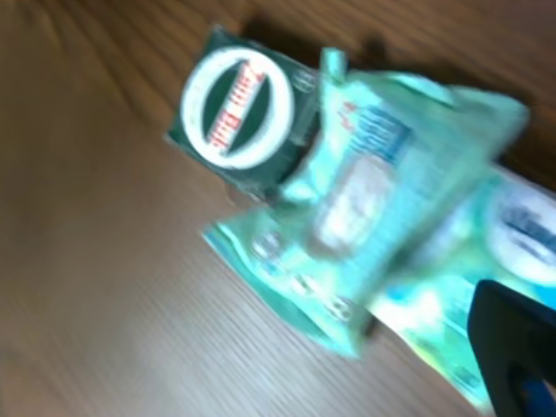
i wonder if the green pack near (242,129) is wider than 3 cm Yep
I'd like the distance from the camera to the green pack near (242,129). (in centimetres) About 22 cm
